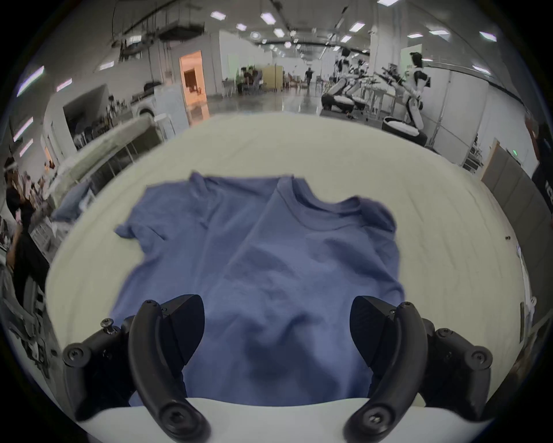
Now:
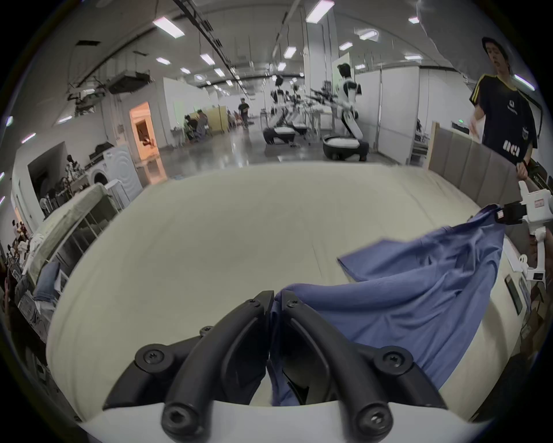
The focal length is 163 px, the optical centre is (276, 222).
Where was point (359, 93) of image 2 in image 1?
[427, 85]
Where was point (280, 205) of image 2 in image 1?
[374, 156]
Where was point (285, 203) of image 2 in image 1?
[378, 156]
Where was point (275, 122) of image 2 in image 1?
[336, 89]
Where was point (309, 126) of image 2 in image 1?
[367, 103]
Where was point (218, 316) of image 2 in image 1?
hidden
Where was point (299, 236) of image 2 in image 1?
[399, 186]
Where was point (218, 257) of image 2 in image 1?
[325, 181]
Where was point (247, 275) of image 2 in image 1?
hidden
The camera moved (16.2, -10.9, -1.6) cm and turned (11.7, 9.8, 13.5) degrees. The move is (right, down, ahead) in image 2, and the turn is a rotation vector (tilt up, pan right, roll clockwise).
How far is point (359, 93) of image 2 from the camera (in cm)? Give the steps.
Same point in image 1: (427, 85)
Lens distortion: too large to triangulate
Depth ≈ 166.5 cm
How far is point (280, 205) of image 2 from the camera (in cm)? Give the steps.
Same point in image 1: (374, 156)
Lens distortion: too large to triangulate
Depth ≈ 50.6 cm
